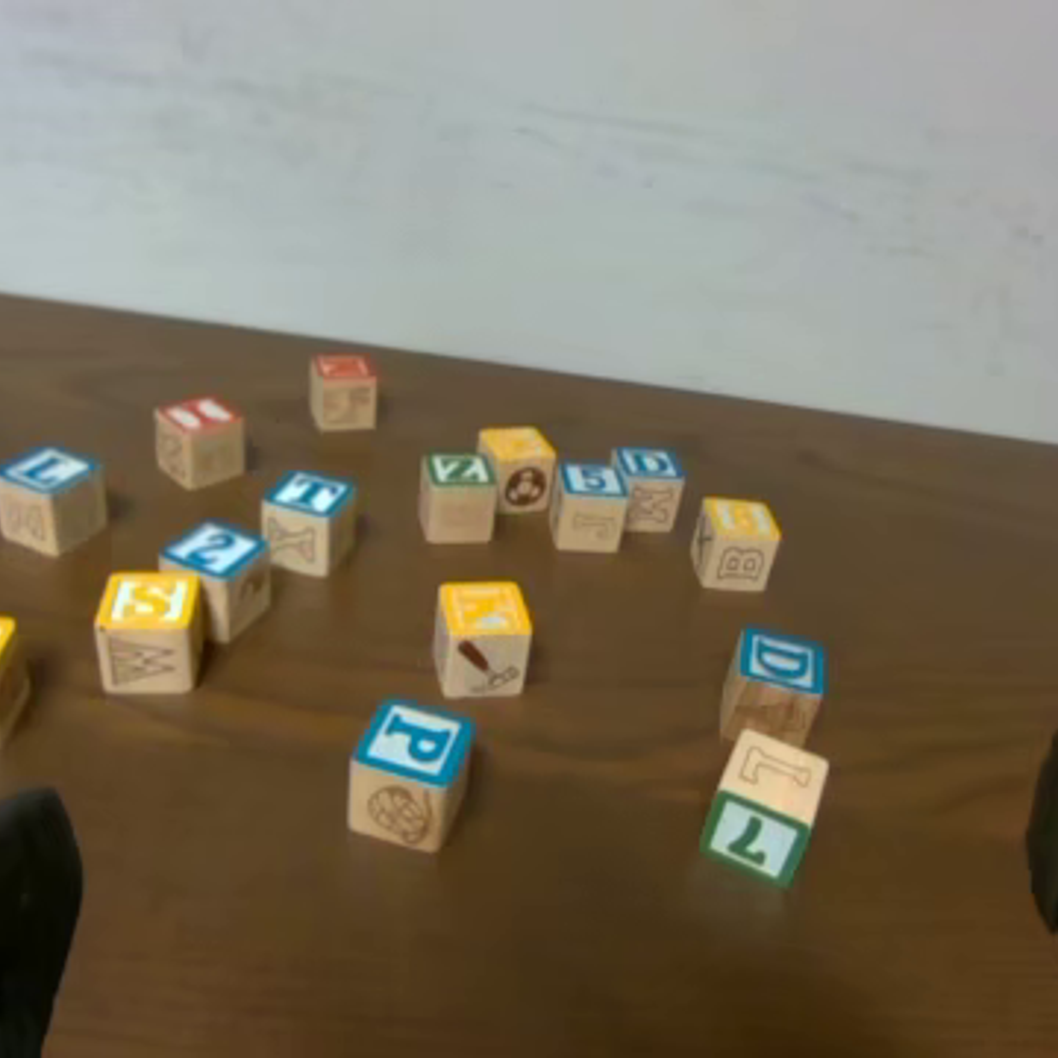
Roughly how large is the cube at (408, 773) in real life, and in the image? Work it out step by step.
Real size ~ 4.1 cm
Edge pixels: (390, 842), (426, 709)
Apparent size = sqrt((426 - 390)**2 + (842 - 709)**2) = 138 px
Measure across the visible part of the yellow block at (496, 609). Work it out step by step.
Real size ~ 3.1 cm
Edge pixels: (442, 609), (527, 609)
Apparent size = 527 - 442 = 85 px
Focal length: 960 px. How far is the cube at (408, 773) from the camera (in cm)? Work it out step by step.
Distance from the camera = focal length * real size / apparent size = 960 * 4.1 / 138 = 28.5 cm
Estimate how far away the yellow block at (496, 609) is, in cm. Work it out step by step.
Distance from the camera = focal length * real size / apparent size = 960 * 3.1 / 85 = 35.0 cm
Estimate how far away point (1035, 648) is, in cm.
43.2
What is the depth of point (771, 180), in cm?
55.3
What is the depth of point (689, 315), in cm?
59.7
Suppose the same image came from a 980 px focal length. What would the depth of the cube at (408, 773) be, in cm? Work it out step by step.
Distance from the camera = focal length * real size / apparent size = 980 * 4.1 / 138 = 29.1 cm
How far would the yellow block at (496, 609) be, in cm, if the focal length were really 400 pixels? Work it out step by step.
Distance from the camera = focal length * real size / apparent size = 400 * 3.1 / 85 = 14.6 cm
